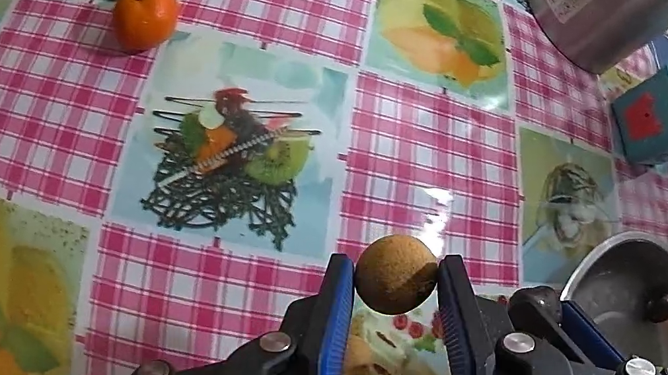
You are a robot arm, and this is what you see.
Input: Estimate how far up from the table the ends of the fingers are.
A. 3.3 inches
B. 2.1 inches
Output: A
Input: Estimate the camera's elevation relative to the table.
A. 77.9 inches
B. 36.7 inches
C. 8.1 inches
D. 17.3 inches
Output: C
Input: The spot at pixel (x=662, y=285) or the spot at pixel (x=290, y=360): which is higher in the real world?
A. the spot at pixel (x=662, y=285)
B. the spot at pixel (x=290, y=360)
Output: B
